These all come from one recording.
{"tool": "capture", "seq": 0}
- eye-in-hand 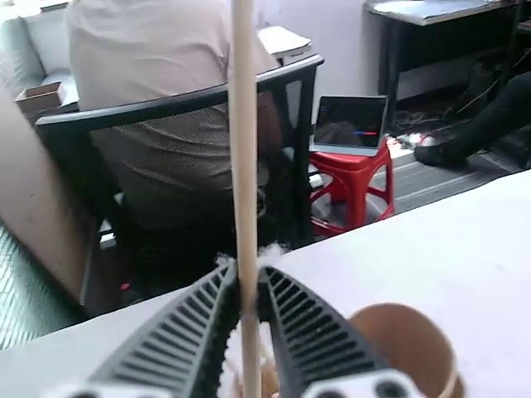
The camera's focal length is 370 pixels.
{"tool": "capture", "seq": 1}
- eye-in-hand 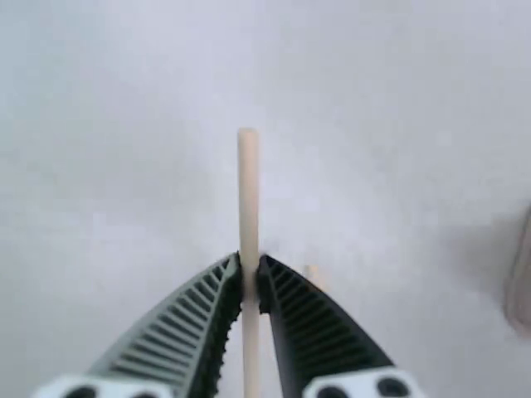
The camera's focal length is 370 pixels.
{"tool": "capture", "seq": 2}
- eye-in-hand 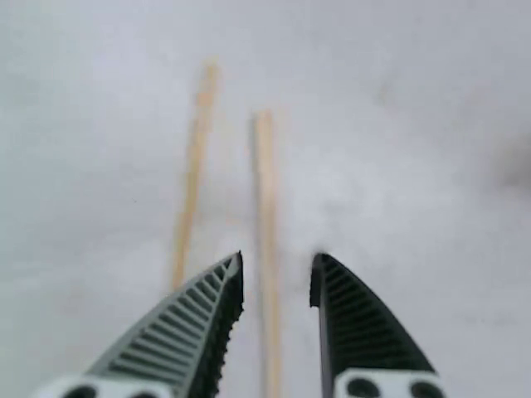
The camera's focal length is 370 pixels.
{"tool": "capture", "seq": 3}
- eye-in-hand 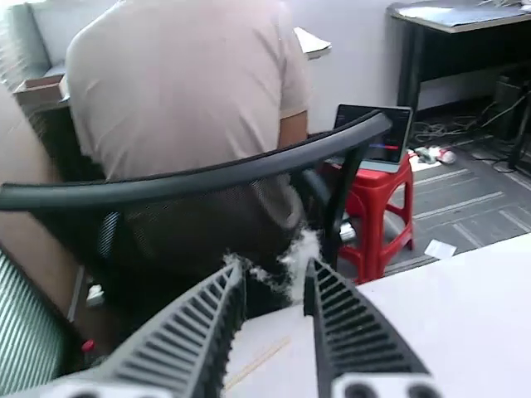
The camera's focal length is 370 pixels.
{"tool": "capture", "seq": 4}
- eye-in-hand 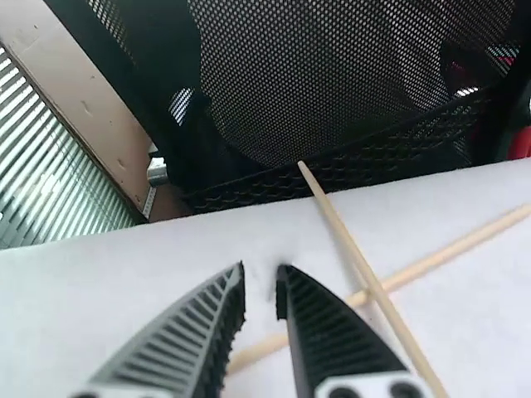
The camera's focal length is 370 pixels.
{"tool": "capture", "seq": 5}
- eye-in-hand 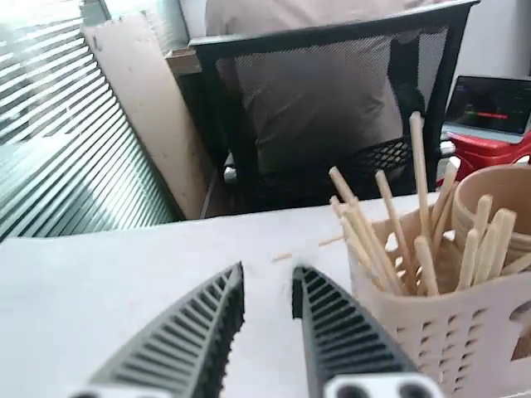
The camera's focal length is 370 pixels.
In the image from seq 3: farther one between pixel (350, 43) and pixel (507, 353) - pixel (350, 43)
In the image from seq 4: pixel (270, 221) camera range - 0.23 m
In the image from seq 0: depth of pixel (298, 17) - 2.05 m
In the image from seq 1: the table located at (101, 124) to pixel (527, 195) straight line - 0.20 m
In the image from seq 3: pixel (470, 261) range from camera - 0.50 m
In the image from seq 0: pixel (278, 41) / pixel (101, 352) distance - 1.45 m
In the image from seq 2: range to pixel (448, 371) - 0.16 m
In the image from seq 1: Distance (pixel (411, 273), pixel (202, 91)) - 0.13 m
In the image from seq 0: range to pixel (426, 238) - 0.56 m
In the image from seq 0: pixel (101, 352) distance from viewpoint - 0.49 m
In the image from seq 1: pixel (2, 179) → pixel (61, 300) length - 0.07 m
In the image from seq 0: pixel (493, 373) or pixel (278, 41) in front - pixel (493, 373)
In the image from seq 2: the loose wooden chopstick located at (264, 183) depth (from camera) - 0.15 m
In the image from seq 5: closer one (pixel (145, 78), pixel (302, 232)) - pixel (302, 232)
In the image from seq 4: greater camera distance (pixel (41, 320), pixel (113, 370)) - pixel (41, 320)
